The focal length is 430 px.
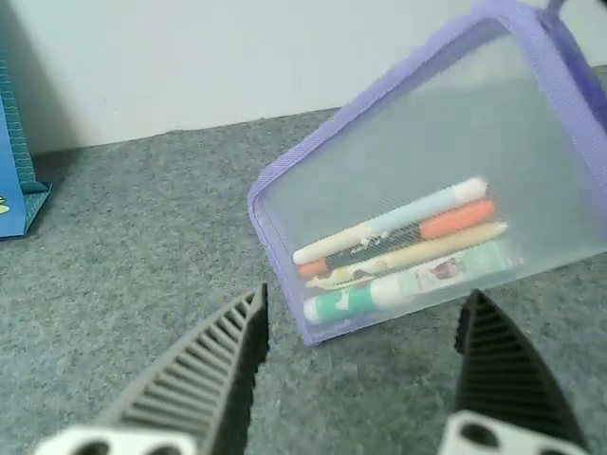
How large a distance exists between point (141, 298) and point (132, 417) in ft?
0.96

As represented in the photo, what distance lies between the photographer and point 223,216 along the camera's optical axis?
0.41m

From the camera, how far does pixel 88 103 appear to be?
48.8 cm

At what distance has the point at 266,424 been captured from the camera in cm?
27.3

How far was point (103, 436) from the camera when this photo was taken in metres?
0.07

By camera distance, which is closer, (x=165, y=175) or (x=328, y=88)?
(x=165, y=175)

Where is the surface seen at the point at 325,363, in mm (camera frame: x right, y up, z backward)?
(17, -95, -298)

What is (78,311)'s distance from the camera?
0.35 meters

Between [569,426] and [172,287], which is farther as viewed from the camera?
[172,287]

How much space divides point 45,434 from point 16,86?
0.37 m

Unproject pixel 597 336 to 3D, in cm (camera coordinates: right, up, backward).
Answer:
(20.3, -7.4, -29.5)

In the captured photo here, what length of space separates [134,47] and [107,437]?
467mm

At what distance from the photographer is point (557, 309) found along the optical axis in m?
0.31

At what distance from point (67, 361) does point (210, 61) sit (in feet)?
1.09

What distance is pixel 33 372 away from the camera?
0.32 metres

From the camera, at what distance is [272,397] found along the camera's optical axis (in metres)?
0.28

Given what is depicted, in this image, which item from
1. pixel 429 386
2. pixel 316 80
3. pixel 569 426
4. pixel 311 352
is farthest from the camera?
pixel 316 80

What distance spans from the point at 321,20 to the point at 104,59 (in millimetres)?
235

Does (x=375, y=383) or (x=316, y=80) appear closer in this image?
(x=375, y=383)

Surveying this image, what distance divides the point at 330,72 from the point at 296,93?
4.7 cm

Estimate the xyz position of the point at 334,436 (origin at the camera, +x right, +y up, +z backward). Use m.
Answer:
(0.020, -0.128, -0.265)

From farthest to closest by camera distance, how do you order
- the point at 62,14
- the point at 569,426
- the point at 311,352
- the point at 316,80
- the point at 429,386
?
the point at 316,80, the point at 62,14, the point at 311,352, the point at 429,386, the point at 569,426

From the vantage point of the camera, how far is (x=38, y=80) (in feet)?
1.51
